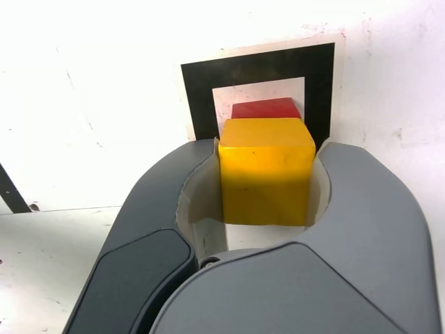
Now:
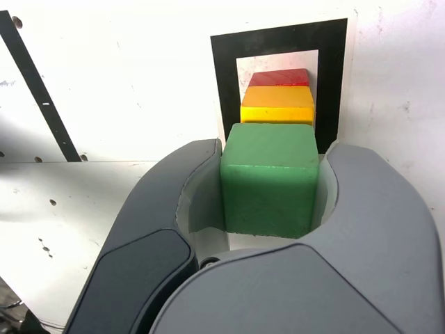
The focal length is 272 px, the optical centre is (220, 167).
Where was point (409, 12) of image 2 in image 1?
[399, 36]
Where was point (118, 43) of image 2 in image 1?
[68, 75]
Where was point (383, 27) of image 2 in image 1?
[372, 52]
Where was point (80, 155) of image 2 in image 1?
[29, 205]
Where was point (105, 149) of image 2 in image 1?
[60, 197]
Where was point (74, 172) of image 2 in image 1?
[22, 225]
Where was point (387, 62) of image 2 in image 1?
[378, 88]
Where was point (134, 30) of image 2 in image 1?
[87, 60]
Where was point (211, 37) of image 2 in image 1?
[182, 65]
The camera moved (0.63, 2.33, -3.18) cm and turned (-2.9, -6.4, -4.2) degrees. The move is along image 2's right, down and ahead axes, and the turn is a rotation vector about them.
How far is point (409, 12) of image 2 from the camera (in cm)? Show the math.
Same point in image 1: (399, 36)
Lens distortion: small
With the camera's turn undone = (399, 36) rotated by (2.9, 6.4, 4.2) degrees = (463, 22)
Parallax in x = 463 - 409 = 54 px
Pixels from centre = 463 - 220 = 243 px
Depth = (focal length · move right - pixels from centre · move ahead) / parallax = (272 · 0.63 - 243 · (-3.18)) / 54 = (171.36 - (-772.74)) / 54 = 944.1 / 54 = 17.5 cm
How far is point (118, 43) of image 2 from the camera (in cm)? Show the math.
Same point in image 1: (68, 75)
Lens distortion: small
With the camera's turn undone = (68, 75) rotated by (2.9, 6.4, 4.2) degrees = (110, 55)
Parallax in y = 55 - 43 = 12 px
Pixels from centre = 55 - 167 = -112 px
Depth = (focal length · move down - pixels from centre · move ahead) / parallax = (272 · 2.33 - (-112) · (-3.18)) / 12 = (633.76 - 356.16) / 12 = 277.6 / 12 = 23.1 cm
